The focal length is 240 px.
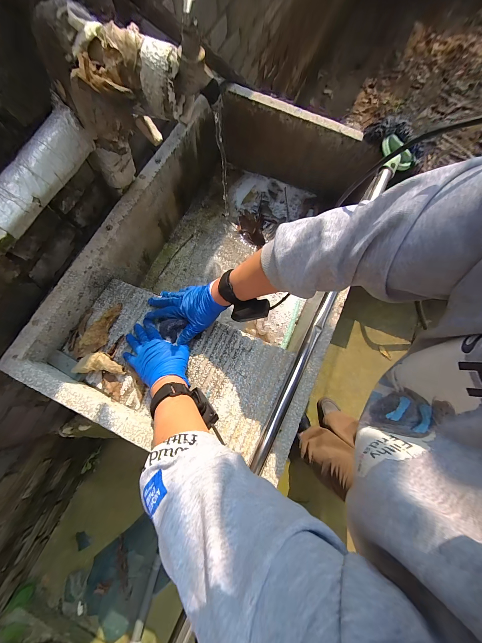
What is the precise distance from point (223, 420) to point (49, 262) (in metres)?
0.467

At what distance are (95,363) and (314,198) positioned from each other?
793 millimetres

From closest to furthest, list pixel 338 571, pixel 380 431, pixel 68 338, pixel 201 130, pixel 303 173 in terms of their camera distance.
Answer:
1. pixel 338 571
2. pixel 380 431
3. pixel 68 338
4. pixel 201 130
5. pixel 303 173

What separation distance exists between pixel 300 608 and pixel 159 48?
0.495 m

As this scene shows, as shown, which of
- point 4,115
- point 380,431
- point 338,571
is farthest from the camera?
point 4,115

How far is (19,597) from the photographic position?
2.890ft

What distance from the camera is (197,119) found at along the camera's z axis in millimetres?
604

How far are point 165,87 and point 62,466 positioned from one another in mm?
1108

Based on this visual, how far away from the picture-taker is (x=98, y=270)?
19.79 inches

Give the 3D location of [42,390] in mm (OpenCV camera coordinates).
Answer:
(-348, 119, 409)

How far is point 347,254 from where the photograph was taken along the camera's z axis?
10.54 inches

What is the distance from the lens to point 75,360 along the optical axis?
48.0 centimetres

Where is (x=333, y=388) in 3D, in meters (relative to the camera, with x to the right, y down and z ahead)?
(0.415, 0.303, 1.152)

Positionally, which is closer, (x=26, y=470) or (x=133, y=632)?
(x=26, y=470)

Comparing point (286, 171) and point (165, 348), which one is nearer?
point (165, 348)

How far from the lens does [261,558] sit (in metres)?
0.149

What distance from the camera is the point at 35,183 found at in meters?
0.326

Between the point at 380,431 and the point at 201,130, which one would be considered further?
the point at 201,130

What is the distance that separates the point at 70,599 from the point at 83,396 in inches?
44.59

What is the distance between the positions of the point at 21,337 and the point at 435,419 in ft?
2.013

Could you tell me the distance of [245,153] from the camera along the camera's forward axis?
2.507 feet

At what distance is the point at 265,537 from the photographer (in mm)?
160

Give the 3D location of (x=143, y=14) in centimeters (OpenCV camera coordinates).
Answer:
(-16.6, -51.3, 39.3)
